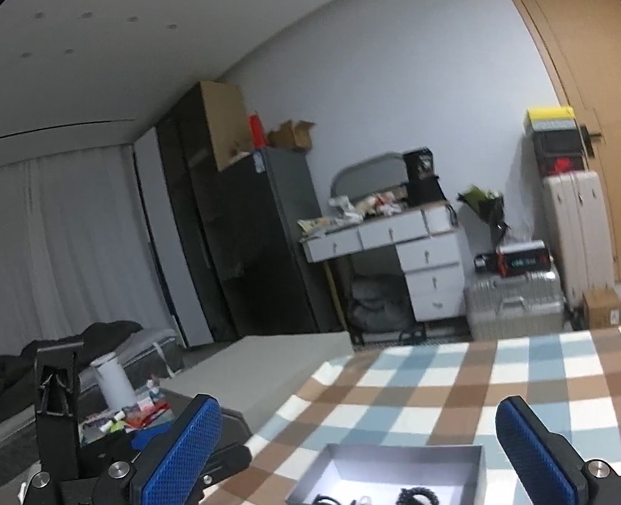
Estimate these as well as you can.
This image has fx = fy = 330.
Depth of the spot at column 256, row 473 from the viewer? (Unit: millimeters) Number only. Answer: 391
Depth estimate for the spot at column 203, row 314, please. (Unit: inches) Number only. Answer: 117.6
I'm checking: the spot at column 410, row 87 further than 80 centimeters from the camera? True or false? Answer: True.
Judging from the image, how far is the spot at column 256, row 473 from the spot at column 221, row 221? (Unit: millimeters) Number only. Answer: 2307
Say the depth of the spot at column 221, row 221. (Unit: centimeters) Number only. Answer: 253.9
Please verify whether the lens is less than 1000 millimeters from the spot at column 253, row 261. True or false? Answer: False.
